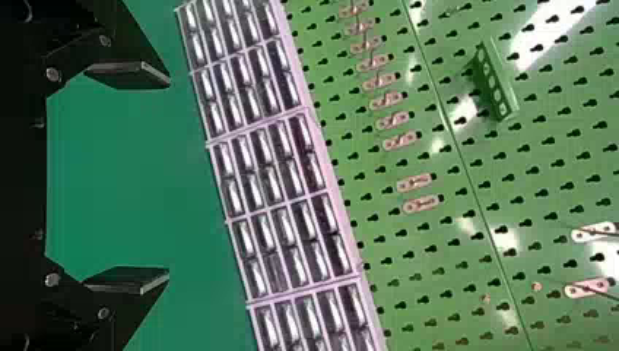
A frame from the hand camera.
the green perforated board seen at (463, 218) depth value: 26.7 inches
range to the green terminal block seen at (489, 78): 25.5 inches
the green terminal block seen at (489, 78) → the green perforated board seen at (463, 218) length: 11.8 inches
